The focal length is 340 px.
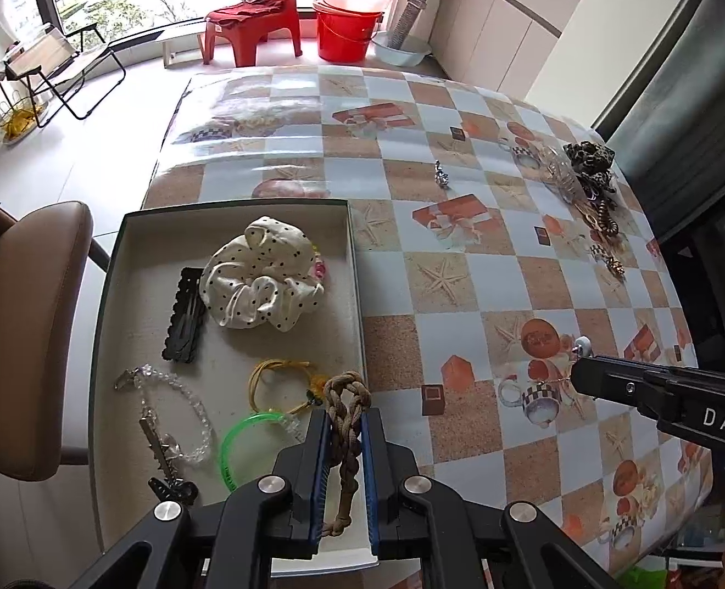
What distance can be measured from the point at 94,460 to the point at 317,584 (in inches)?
7.59

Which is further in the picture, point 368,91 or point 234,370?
point 368,91

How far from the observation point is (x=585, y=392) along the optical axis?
14.5 cm

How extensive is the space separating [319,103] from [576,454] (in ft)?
1.662

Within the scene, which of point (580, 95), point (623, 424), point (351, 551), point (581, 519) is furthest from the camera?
point (580, 95)

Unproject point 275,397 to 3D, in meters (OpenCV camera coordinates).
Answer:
(-0.065, 0.077, 0.240)

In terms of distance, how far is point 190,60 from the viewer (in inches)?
54.22

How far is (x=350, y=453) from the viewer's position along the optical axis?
0.111 meters

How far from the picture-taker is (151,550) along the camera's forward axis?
42mm

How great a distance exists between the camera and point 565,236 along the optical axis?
0.378 m

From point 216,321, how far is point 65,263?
0.393 meters

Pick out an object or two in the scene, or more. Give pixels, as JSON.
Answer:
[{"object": "braided brown bracelet", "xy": [345, 401]}]

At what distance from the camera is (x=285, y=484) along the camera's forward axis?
0.227 feet

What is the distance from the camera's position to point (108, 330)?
8.63 inches

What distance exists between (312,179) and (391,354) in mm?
198

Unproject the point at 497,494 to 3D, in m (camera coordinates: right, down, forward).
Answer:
(0.119, 0.166, 0.235)

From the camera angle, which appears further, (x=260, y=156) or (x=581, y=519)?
(x=260, y=156)

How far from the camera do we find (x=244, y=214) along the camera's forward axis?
0.284 metres
